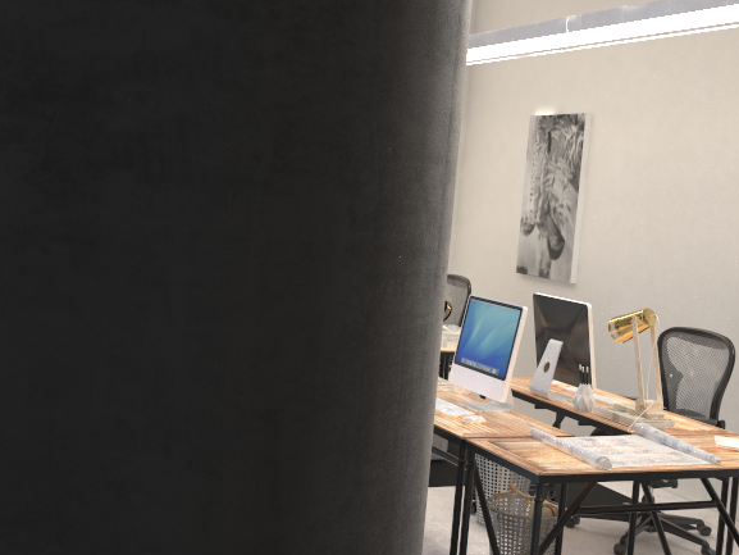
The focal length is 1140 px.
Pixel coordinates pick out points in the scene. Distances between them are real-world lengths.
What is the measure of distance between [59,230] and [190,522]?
8.8 inches

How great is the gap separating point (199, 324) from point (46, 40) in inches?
8.7

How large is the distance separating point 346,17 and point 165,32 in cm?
13

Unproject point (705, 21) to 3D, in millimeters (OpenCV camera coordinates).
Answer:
(1316, -1004, 4352)

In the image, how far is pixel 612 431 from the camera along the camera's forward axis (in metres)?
4.91

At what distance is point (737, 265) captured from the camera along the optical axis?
6.40 m

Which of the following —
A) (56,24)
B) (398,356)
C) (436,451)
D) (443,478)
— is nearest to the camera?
(56,24)

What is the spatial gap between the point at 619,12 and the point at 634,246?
2763mm

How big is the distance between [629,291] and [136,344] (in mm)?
6760

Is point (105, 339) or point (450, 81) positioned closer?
point (105, 339)

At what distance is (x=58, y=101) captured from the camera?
0.79 meters

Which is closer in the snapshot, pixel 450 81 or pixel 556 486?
pixel 450 81

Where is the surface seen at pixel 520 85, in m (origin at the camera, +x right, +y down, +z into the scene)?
(1.17, -1.48, 8.66)

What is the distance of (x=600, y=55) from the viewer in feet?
25.3

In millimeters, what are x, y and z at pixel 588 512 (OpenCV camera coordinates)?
(829, 884, 4302)

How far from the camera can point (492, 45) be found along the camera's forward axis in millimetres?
5876

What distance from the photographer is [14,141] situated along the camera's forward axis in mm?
796

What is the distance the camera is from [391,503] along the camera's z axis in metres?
0.93

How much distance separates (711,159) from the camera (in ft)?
21.8

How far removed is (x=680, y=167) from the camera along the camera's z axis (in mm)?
6886

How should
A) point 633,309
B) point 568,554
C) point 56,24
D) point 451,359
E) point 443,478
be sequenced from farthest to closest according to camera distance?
point 451,359 → point 633,309 → point 443,478 → point 568,554 → point 56,24

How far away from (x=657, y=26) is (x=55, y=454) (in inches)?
167

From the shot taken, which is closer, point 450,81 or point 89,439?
point 89,439
